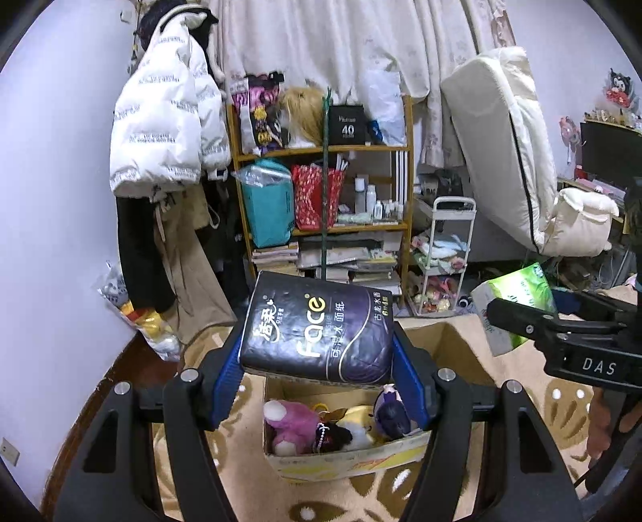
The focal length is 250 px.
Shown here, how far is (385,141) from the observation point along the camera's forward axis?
0.861 m

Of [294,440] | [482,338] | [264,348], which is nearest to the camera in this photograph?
[264,348]

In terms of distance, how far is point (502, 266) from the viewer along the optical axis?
50.94 inches

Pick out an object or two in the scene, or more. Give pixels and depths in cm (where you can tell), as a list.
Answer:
- black tissue pack [321, 329]: 9.8 cm
- white wire cart [441, 257]
- purple-haired doll [391, 414]: 18.5 cm
- beige patterned rug [401, 498]
- green pack [518, 297]: 12.6 cm
- pink plush toy [291, 426]: 19.5 cm

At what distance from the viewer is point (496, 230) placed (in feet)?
4.046

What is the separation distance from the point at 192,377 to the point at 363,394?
32.3cm

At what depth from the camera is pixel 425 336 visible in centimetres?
30.6

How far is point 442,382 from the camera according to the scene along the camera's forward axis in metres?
0.067

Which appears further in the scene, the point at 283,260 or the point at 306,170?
the point at 283,260

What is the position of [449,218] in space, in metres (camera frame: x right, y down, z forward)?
(0.480, -0.158, 0.803)

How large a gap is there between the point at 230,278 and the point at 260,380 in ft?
2.579

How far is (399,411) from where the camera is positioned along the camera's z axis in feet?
0.628

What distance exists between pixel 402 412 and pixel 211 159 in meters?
0.840

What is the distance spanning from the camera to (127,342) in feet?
2.837

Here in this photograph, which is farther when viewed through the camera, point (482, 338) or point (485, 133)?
point (485, 133)

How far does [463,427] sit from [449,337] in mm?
291

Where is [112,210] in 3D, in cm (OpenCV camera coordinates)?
(-87.5, -21.7, 76.8)

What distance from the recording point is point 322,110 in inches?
31.79
